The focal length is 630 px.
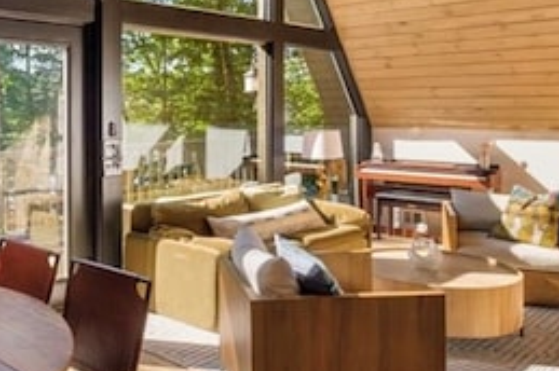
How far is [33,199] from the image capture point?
4.04m

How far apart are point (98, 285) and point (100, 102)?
2.39 m

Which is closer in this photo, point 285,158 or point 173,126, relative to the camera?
point 173,126

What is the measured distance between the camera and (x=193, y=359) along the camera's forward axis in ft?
12.2

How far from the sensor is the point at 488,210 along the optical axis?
18.4 ft

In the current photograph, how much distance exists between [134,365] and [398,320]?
1315 millimetres

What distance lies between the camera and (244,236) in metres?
3.45

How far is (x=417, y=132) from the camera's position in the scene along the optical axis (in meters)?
7.44

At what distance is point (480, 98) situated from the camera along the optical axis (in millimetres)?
6703

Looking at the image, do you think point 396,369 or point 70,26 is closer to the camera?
point 396,369

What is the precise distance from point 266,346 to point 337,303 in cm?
35

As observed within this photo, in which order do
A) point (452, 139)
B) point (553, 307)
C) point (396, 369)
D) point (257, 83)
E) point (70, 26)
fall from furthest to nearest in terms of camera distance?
point (452, 139) > point (257, 83) > point (553, 307) > point (70, 26) > point (396, 369)

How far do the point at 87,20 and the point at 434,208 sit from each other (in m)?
4.06

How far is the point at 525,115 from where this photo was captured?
672 centimetres

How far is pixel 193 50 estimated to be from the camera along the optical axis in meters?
5.34

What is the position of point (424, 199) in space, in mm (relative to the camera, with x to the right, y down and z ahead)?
(1363, 98, 6794)

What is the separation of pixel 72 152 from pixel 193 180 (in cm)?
137

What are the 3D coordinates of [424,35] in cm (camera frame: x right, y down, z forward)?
(132, -144, 626)

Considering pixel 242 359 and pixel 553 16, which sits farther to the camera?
pixel 553 16

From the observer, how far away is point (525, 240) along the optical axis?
528 cm

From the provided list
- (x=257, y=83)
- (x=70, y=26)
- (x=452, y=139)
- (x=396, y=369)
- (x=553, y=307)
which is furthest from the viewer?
(x=452, y=139)

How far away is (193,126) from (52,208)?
1.61 metres

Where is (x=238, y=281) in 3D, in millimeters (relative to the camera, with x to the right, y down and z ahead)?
(-217, 443, 3107)
